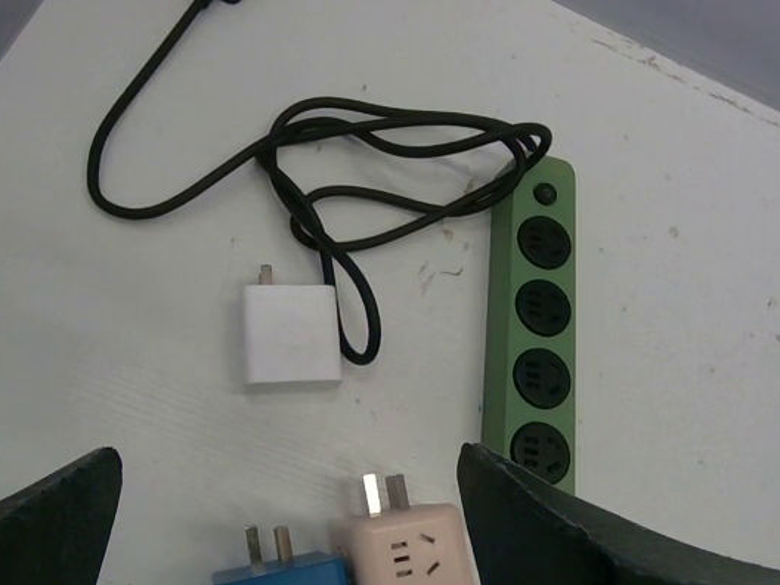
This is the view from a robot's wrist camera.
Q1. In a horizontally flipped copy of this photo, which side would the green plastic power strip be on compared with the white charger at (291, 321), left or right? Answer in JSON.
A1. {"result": "left"}

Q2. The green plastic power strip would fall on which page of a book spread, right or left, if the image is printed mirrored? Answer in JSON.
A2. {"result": "left"}

